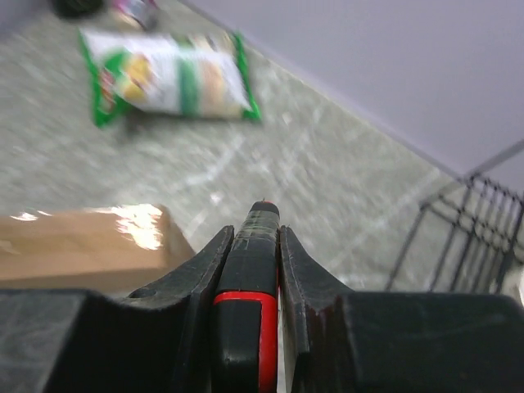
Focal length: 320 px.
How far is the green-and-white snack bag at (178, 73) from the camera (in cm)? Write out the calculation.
Physical size ≈ 25.0 cm
Edges: (92, 77), (247, 70)
Size in the image = √((247 - 92)² + (77 - 70)²) = 155 px
Depth = focal length × physical size / size in the image = 320 × 25.0 / 155 = 51.6 cm
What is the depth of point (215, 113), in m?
0.54
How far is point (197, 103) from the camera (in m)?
0.51
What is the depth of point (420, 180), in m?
0.56
